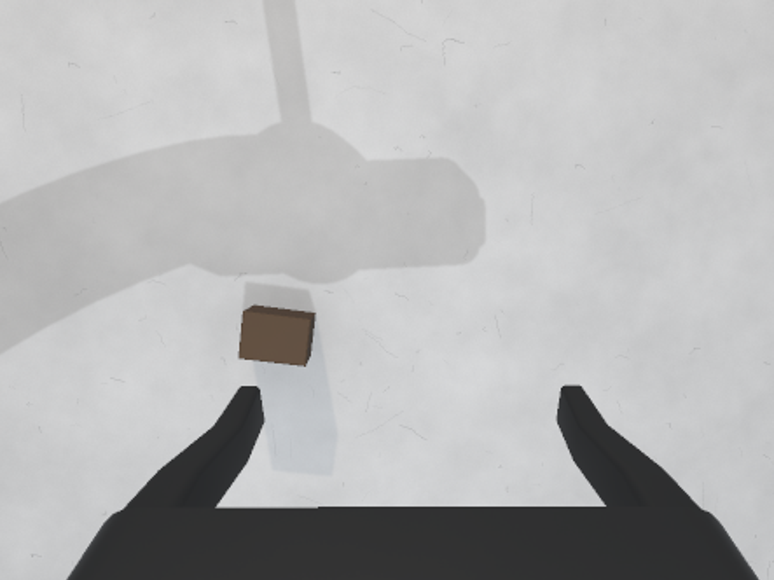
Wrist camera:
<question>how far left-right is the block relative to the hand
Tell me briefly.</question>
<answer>Roughly 7.3 centimetres to the left for the block.</answer>
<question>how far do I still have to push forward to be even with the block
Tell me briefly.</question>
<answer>9.7 centimetres more.</answer>
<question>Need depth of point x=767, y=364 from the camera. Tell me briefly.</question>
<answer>About 35.7 centimetres from the camera.</answer>
